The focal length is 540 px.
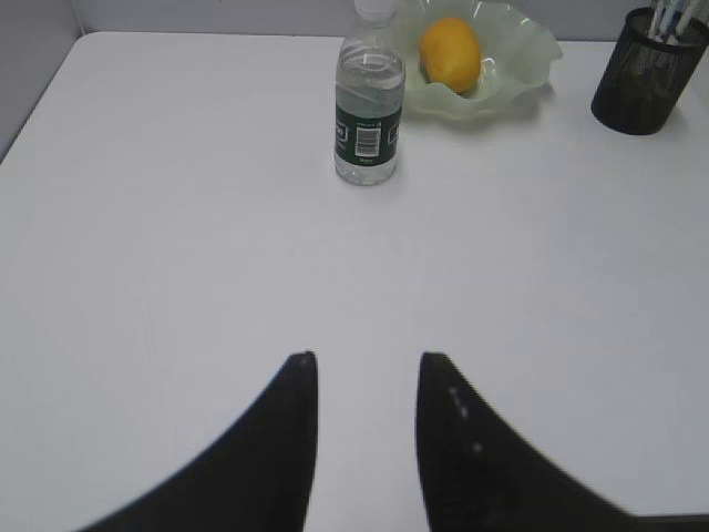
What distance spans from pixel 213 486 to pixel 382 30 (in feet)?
1.349

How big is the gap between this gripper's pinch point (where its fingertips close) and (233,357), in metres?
0.279

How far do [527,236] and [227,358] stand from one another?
26.8 cm

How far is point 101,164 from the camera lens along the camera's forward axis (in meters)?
0.511

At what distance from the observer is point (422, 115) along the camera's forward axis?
585mm

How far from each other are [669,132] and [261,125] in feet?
1.411

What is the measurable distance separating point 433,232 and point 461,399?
0.380 meters

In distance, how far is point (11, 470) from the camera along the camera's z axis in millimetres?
326

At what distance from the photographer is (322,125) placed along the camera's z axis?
1.858 ft

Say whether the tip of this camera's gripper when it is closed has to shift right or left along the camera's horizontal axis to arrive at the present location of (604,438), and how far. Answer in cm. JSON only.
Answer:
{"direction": "right", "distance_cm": 15.8}

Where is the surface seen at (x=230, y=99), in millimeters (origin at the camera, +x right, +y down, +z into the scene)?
(-134, -158, 592)

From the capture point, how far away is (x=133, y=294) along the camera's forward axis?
1.357ft

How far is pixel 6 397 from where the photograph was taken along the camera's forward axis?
0.356m

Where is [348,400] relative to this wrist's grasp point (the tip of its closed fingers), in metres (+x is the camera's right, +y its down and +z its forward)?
(-0.006, 0.072, 0.242)

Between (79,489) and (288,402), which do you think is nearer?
(288,402)

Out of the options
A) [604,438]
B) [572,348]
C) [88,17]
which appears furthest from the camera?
[88,17]

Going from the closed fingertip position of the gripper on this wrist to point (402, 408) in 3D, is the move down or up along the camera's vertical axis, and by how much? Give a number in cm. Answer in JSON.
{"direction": "down", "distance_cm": 7.6}

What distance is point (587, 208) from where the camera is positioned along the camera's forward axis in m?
0.497

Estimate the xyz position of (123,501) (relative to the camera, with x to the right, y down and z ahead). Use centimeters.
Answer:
(-13.3, 14.8, 31.7)

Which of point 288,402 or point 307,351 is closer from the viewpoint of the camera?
point 288,402

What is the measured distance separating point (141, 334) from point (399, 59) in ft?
0.950

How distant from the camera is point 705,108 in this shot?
0.617 m

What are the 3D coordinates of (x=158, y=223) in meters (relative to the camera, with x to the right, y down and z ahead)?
(-0.166, -0.018, 0.464)

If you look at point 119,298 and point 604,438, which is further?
point 119,298

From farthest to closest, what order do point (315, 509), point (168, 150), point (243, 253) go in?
point (168, 150)
point (243, 253)
point (315, 509)

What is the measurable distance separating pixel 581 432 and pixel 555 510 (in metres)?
0.328

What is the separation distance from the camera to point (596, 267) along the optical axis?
0.451 m
